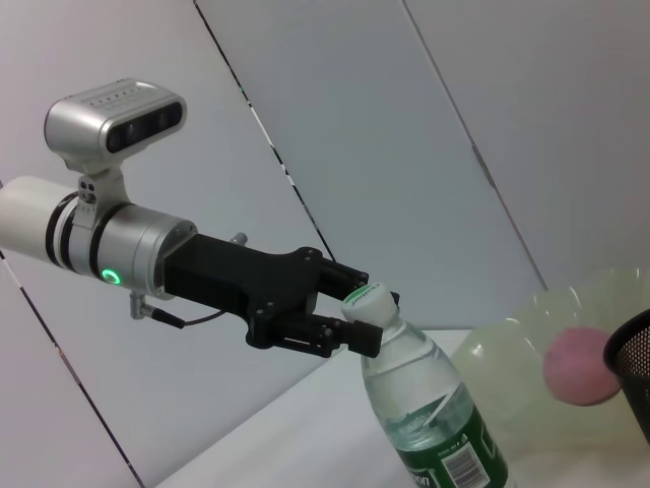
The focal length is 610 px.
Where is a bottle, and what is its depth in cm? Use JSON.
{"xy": [432, 417], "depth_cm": 37.2}
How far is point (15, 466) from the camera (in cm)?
77.0
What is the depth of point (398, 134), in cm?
69.2
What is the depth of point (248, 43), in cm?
85.8
